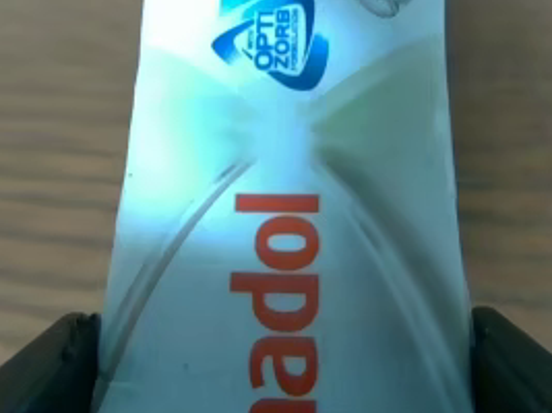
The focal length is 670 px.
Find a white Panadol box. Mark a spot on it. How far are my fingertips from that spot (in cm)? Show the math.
Where the fingertips would meet: pixel (259, 346), depth ~ 9.5 cm
White Panadol box: pixel (286, 335), depth ~ 8.2 cm
Ahead = object depth - fingertip depth = 8.2 - 9.5 = -1.3 cm
Right of the fingertips ~ 0.3 cm
Down from the fingertips ~ -0.6 cm
Total distance = sqrt(ahead**2 + right**2 + down**2) = sqrt((-1.3)**2 + 0.3**2 + (-0.6)**2) = 1.5 cm
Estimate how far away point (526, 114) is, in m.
0.20
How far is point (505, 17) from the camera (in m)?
0.21
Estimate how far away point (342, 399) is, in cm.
7.9
